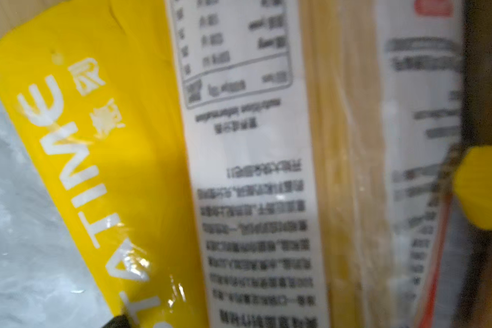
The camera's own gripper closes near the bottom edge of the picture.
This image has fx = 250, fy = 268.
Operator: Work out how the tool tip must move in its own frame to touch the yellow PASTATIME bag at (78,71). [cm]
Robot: Left 5.2 cm, up 8.2 cm, forward 2.1 cm.
